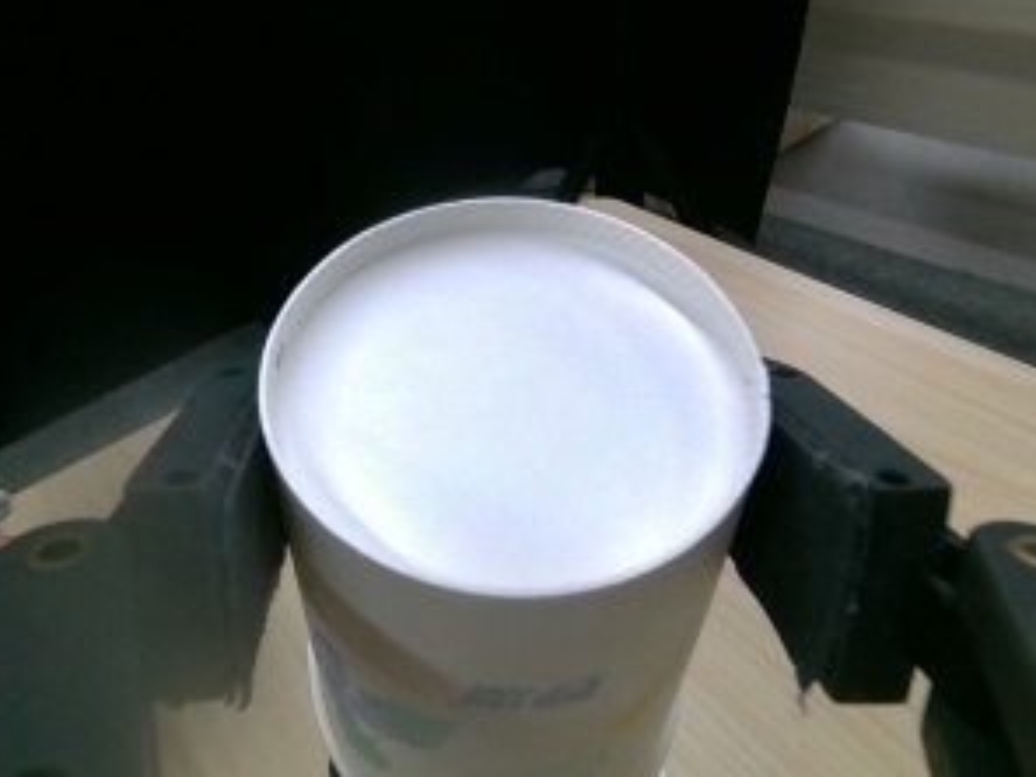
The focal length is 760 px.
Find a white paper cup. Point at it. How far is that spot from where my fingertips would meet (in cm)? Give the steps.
Where the fingertips would meet: pixel (492, 400), depth ~ 11.2 cm
White paper cup: pixel (512, 379), depth ~ 8.4 cm
Forward = object depth - fingertip depth = 8.4 - 11.2 = -2.8 cm
Right of the fingertips ~ 0.0 cm
Down from the fingertips ~ -0.4 cm
Total distance = sqrt(forward**2 + right**2 + down**2) = sqrt((-2.8)**2 + 0.0**2 + (-0.4)**2) = 2.8 cm
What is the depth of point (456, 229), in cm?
9.6
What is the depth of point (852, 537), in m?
0.071
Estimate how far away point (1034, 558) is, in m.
0.065
